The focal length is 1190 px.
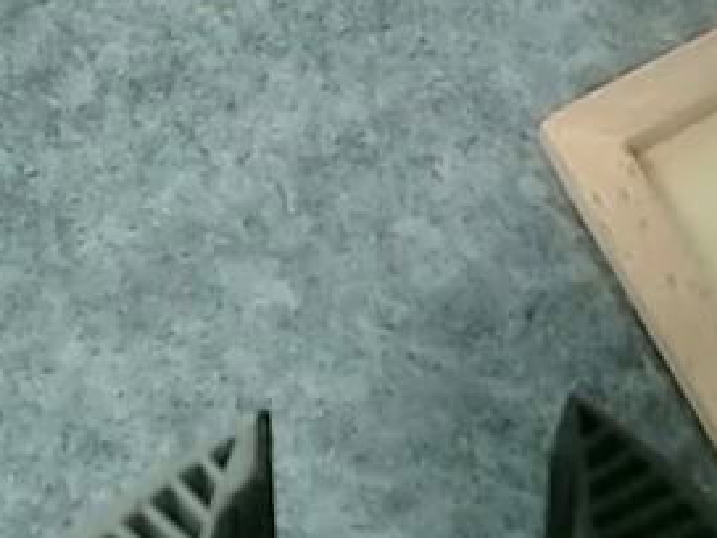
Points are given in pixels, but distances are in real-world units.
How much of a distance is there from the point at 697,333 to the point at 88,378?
0.309 ft

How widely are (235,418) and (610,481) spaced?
0.084 m

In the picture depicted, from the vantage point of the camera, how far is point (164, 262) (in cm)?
19.3

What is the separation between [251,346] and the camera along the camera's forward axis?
187mm

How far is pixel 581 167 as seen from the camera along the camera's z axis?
18.1cm

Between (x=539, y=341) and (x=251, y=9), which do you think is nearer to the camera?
(x=539, y=341)

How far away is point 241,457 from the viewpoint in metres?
0.118

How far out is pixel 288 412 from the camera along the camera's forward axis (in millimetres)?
184

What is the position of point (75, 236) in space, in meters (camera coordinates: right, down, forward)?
(-0.046, -0.005, 0.196)

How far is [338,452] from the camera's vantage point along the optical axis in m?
0.181

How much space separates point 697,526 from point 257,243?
4.00 inches

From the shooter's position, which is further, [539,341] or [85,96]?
[85,96]

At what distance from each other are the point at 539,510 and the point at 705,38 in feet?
0.252

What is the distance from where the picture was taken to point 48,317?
0.193m

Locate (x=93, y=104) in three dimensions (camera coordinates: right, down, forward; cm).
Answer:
(-4.4, -2.8, 20.2)

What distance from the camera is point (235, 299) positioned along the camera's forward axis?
0.190m

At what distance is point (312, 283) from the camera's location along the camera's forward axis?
0.188m

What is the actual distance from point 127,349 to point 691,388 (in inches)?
3.43

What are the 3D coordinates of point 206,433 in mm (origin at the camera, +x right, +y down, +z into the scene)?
(-23, 25, 184)

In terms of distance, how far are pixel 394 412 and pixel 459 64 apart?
58 mm
